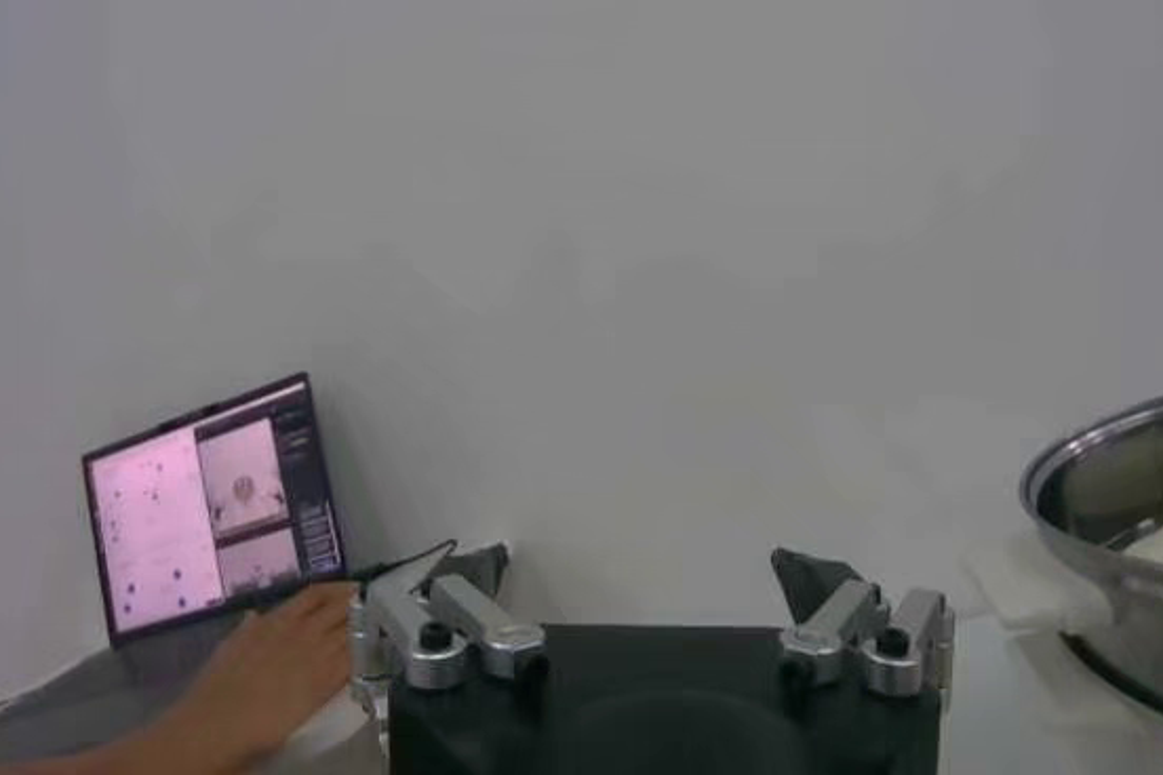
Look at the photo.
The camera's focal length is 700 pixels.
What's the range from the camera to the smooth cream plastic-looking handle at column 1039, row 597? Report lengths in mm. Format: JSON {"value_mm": 333}
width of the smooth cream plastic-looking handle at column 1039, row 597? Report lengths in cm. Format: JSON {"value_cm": 4.4}
